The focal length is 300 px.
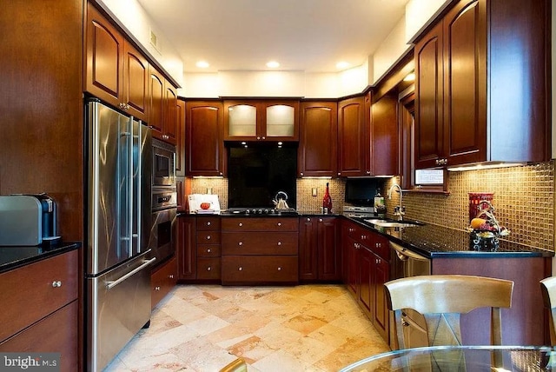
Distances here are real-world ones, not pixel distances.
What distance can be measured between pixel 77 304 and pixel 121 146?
3.50 ft

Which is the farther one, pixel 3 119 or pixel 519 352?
pixel 3 119

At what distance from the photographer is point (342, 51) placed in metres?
3.54

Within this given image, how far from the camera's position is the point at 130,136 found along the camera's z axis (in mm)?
2297

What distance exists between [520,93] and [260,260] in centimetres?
300

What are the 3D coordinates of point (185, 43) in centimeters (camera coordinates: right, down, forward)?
(-104, -159, 337)

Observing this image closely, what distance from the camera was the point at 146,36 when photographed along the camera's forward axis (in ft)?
8.87

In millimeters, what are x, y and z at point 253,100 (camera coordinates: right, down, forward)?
(-336, -1161, 4078)

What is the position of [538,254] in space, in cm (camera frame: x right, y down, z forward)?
(138, 36, 159)

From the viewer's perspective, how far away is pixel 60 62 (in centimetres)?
182

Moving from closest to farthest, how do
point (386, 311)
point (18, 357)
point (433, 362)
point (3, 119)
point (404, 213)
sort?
1. point (433, 362)
2. point (18, 357)
3. point (3, 119)
4. point (386, 311)
5. point (404, 213)

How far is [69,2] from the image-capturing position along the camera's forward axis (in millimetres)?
1826

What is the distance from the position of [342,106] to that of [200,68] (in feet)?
6.52

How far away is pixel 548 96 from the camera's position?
5.30 ft

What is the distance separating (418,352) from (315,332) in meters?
1.62

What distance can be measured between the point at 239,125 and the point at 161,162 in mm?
1392

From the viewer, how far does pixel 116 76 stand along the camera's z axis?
2.20 m

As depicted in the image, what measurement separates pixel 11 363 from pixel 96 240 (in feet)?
2.31

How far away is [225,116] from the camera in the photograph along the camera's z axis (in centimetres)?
406

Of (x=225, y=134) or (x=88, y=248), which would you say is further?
(x=225, y=134)

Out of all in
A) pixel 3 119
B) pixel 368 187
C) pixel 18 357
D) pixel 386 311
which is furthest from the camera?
pixel 368 187

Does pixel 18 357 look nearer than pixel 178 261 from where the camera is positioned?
Yes

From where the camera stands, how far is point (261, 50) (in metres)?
3.51
